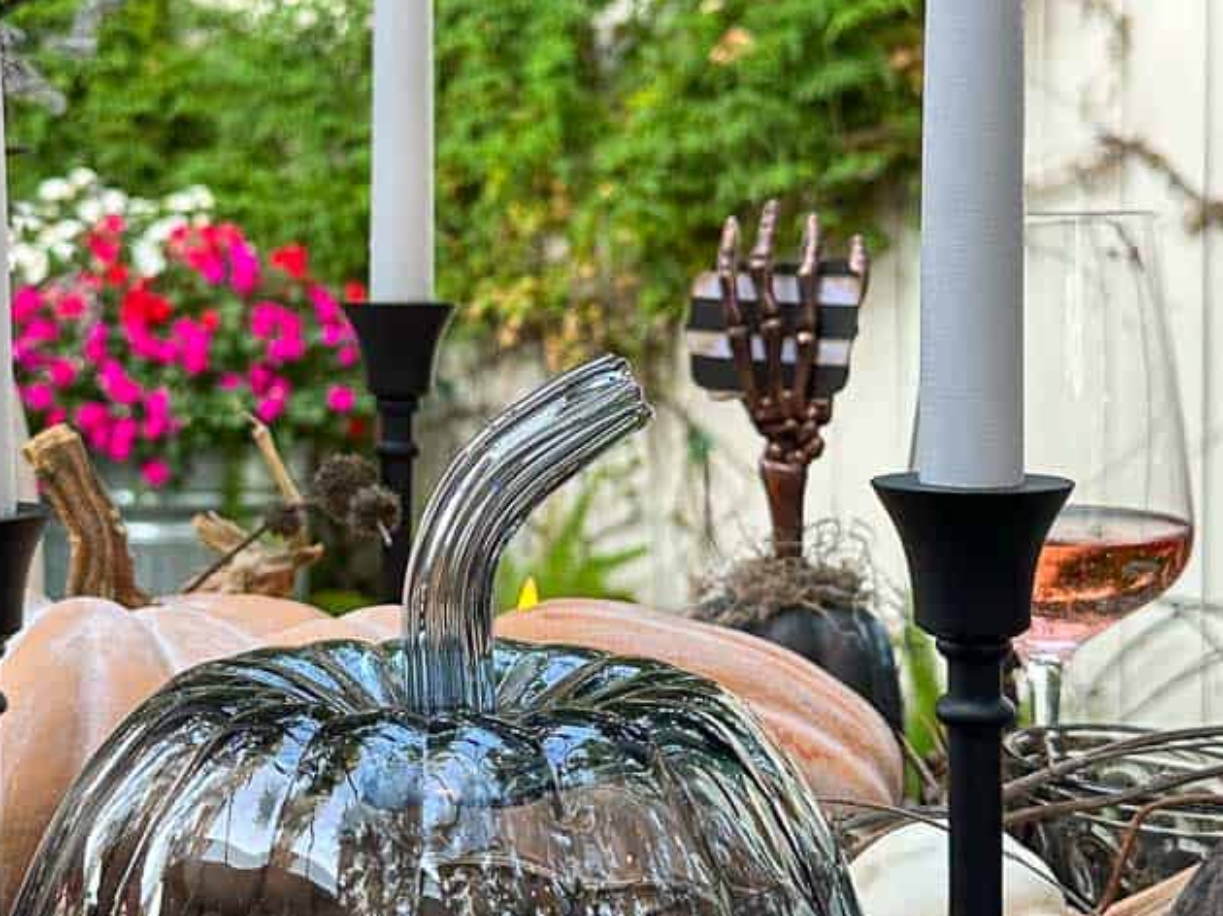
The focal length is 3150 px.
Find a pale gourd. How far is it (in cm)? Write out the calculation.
Position in the image: (711, 654)
Opposite edges: (294, 631), (897, 748)
Span in pixels = √((897 − 294)² + (748 − 631)²) = 614 px
Actual span ≈ 16.9 cm
Distance from the camera = focal length × actual span ÷ span in pixels = 3150 × 16.9 ÷ 614 = 86.7 cm
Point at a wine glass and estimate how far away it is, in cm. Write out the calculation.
Position in the image: (1101, 433)
Opposite edges: (1049, 724), (1107, 212)
Span in pixels = √((1107 − 1049)² + (724 − 212)²) = 515 px
Actual span ≈ 13.6 cm
Distance from the camera = focal length × actual span ÷ span in pixels = 3150 × 13.6 ÷ 515 = 83.2 cm
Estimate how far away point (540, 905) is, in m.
0.597
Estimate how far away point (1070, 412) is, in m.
0.818
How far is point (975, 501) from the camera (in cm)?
65.3
